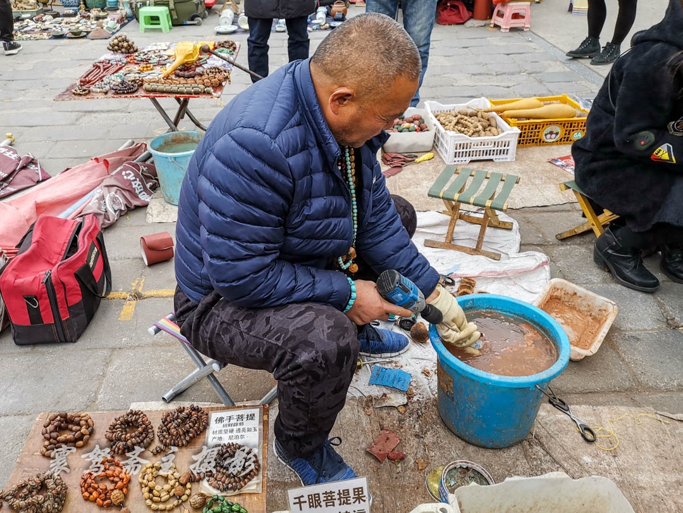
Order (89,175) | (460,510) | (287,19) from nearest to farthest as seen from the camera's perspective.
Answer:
(460,510) < (89,175) < (287,19)

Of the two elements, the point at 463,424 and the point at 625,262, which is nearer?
the point at 463,424

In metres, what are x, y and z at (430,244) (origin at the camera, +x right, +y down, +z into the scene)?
(0.67, -0.09, 3.95)

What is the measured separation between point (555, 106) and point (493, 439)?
395 centimetres

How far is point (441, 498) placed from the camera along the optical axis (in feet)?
7.27

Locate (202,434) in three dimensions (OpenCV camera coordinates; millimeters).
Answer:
(-581, 742, 2182)

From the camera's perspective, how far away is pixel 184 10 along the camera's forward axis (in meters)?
10.2

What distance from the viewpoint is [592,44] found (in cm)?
786

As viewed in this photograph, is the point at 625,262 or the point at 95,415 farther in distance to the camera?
the point at 625,262

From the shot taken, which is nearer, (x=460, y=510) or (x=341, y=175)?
(x=460, y=510)

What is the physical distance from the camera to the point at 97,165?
4762 mm

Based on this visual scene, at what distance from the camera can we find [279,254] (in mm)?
2057

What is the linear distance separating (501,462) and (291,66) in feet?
6.48

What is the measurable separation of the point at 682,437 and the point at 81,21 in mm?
11834

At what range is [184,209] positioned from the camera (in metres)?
2.12

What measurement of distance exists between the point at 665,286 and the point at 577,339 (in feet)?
3.32

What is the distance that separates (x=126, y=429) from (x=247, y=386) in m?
0.79

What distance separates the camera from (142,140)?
580 centimetres

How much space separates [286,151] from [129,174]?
3254mm

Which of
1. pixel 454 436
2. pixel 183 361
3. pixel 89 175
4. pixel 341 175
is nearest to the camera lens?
pixel 341 175

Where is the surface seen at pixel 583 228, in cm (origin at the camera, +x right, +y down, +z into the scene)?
(185, -21, 401)

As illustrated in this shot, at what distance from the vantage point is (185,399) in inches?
110

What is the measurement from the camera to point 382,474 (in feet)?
7.84
